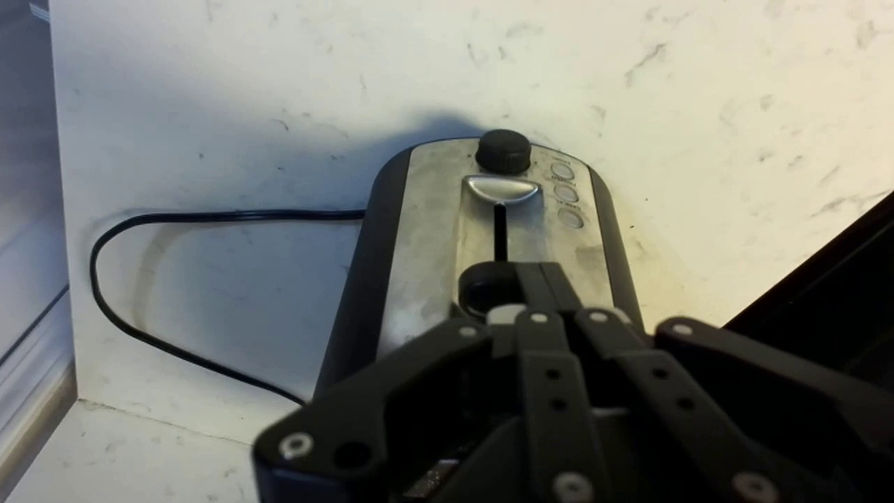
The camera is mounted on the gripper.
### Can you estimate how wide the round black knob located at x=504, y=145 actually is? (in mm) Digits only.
27

